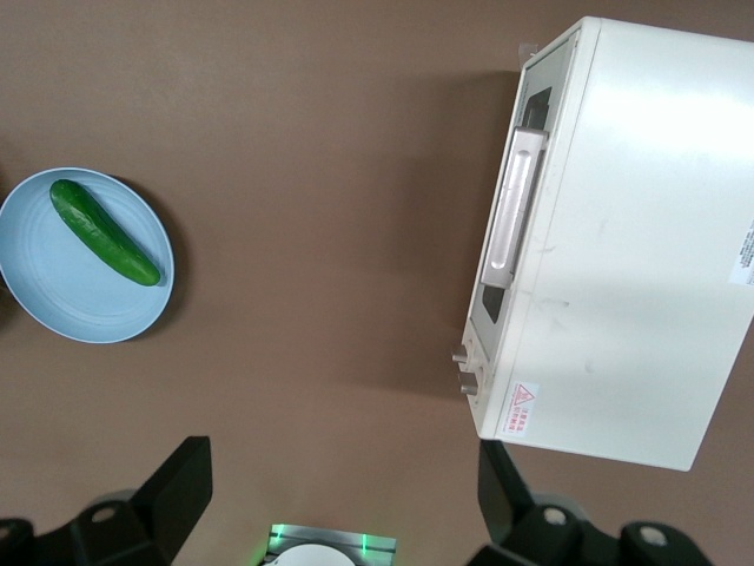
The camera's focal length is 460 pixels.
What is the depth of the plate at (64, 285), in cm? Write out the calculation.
Physical size ≈ 22.4 cm
Edge pixels: (87, 170), (87, 341)
Apparent size = 341 - 170 = 171 px
Distance = focal length · physical size / apparent size = 460 · 22.4 / 171 = 60.3 cm
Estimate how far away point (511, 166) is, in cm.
37.0
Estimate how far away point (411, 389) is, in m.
0.638
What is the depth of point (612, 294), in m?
0.379
